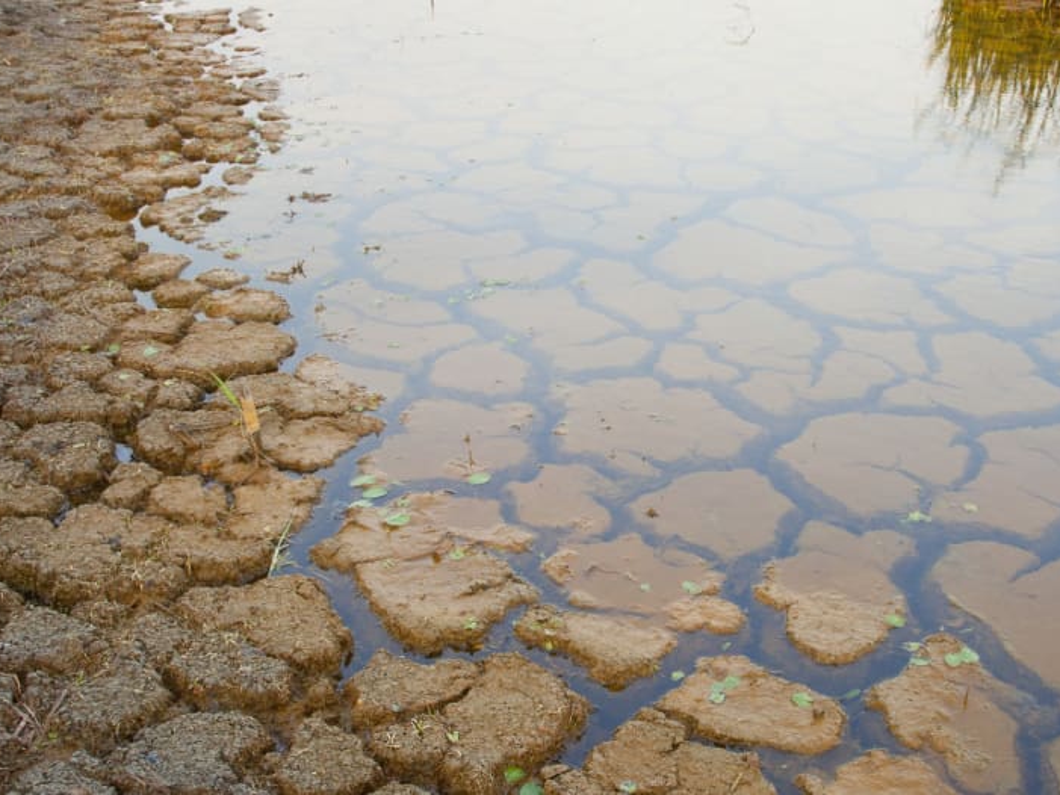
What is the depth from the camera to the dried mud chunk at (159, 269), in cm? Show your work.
Edge pixels: (124, 283), (187, 257)
Real size parallel to the image plane ≈ 22.6 cm
Size in pixels = √((187 - 124)² + (283 - 257)²) = 68 px
Focal length ≈ 1280 px
Depth = focal length · real size / size in pixels = 1280 · 22.6 / 68 = 425.4 cm
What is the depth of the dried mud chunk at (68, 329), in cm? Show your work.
Edge pixels: (35, 331), (111, 331)
Real size parallel to the image plane ≈ 22.1 cm
Size in pixels = 111 - 35 = 76 px
Depth = focal length · real size / size in pixels = 1280 · 22.1 / 76 = 372.2 cm
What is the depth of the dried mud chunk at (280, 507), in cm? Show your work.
Edge pixels: (231, 492), (322, 492)
Real size parallel to the image plane ≈ 21.3 cm
Size in pixels = 322 - 231 = 91 px
Depth = focal length · real size / size in pixels = 1280 · 21.3 / 91 = 299.6 cm
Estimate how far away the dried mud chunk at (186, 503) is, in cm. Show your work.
Edge pixels: (146, 498), (227, 508)
Real size parallel to the image plane ≈ 19.0 cm
Size in pixels = √((227 - 146)² + (508 - 498)²) = 82 px
Depth = focal length · real size / size in pixels = 1280 · 19.0 / 82 = 296.6 cm
